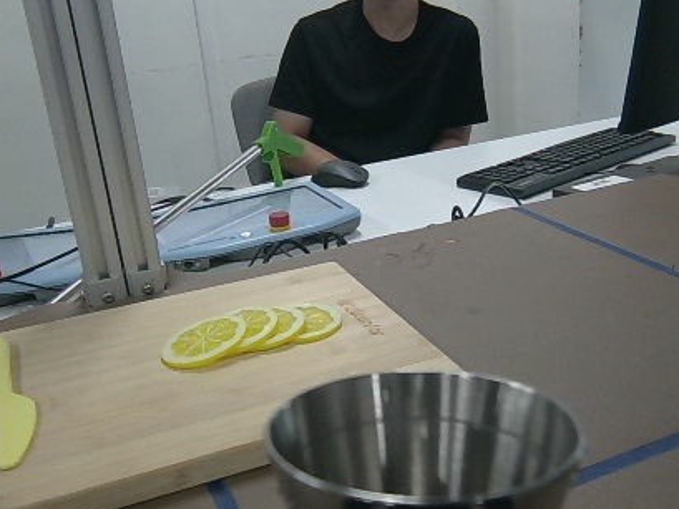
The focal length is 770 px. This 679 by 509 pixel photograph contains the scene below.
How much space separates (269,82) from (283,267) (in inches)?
50.51

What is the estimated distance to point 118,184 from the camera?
0.62 m

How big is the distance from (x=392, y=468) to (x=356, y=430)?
10 millimetres

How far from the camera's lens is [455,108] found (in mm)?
1806

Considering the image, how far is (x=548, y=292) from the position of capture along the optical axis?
59.6 centimetres

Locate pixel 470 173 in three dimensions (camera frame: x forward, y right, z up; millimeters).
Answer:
(1286, 218, 135)

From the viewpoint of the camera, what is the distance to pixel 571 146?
1393 millimetres

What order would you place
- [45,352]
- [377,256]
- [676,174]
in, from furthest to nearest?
[676,174], [377,256], [45,352]

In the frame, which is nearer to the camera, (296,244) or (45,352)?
(45,352)

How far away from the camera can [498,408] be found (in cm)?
13.3

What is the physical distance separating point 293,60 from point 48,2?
4.122ft

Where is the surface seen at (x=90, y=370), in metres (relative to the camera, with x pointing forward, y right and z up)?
(0.503, -0.162, -0.076)

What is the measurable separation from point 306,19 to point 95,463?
5.067ft

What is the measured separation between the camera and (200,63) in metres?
2.52

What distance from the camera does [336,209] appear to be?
3.649 feet

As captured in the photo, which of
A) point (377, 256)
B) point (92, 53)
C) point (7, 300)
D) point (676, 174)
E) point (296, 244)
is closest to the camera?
point (92, 53)

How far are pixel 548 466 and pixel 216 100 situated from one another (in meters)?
2.54

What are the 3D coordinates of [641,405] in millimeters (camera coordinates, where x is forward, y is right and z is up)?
(437, 174, -87)

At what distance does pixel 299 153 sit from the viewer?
4.694 feet

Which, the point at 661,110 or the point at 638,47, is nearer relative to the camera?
the point at 638,47

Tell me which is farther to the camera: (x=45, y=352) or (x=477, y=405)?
(x=45, y=352)

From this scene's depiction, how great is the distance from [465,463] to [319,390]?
0.098ft

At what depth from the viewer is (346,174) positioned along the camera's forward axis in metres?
1.34
